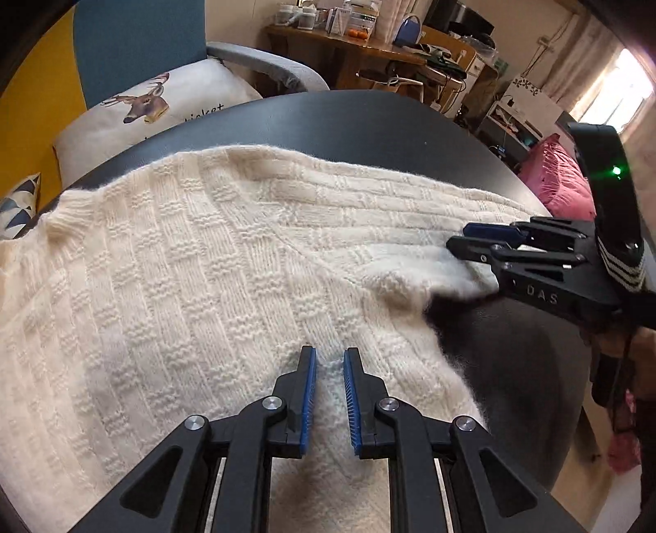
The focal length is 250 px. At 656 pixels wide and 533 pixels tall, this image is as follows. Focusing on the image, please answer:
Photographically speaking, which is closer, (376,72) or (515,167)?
(376,72)

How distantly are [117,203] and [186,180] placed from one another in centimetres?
5.6

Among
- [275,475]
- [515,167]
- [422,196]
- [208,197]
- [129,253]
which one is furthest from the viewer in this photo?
[515,167]

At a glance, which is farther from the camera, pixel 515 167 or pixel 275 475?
pixel 515 167

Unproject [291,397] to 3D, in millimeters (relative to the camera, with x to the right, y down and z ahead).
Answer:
(-13, 39, 83)

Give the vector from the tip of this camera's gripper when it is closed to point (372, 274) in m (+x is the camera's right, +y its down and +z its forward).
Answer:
(0.025, -0.042, 0.010)

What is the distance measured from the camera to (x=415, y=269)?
0.489 ft

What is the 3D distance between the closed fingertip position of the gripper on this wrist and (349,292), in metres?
0.035

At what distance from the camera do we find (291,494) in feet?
0.288

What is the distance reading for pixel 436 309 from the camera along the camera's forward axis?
0.150 meters

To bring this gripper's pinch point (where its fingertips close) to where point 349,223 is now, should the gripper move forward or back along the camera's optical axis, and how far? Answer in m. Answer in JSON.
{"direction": "forward", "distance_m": 0.028}

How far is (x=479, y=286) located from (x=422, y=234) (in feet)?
0.193

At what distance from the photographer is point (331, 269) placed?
5.44 inches

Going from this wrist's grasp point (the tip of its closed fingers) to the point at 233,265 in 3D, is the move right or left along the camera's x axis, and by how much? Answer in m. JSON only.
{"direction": "left", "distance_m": 0.050}

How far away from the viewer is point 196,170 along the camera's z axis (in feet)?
0.488

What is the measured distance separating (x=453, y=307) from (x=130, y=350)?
0.193 m

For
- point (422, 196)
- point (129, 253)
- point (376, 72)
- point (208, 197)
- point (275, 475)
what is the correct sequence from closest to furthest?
point (275, 475) → point (129, 253) → point (208, 197) → point (422, 196) → point (376, 72)

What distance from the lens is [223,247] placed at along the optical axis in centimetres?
13.1

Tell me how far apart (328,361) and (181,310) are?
79mm

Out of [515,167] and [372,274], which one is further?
[515,167]

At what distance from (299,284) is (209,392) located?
7.0 cm

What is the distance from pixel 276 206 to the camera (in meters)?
0.150

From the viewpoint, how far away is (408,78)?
80.5 cm

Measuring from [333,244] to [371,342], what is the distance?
6.1 centimetres

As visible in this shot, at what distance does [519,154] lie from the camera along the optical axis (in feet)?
4.779

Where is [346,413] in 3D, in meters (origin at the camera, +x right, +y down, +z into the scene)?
(0.009, 0.059, 0.109)

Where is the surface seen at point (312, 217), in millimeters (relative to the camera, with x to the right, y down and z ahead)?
(-10, -43, 153)
